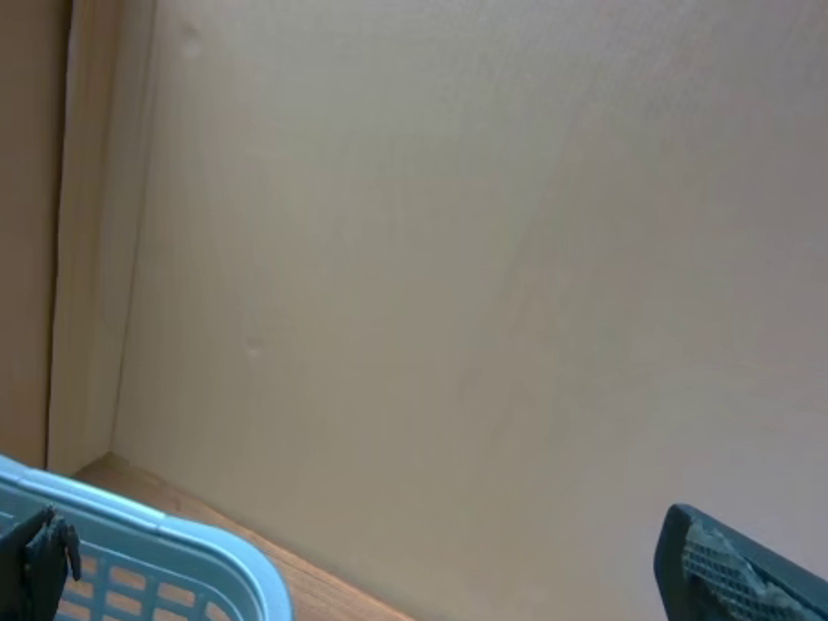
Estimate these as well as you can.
Input: How far ahead of the fingertips, along the gripper's axis, is the blue basket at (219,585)?
Output: Still 19.8 cm.
Input: Measure the sideways offset of the blue basket from the jaws.
Output: I'd say 9.2 cm to the left.
Input: Vertical misalignment, gripper frame, to the blue basket: how much and which way?
Output: 24.4 cm down.
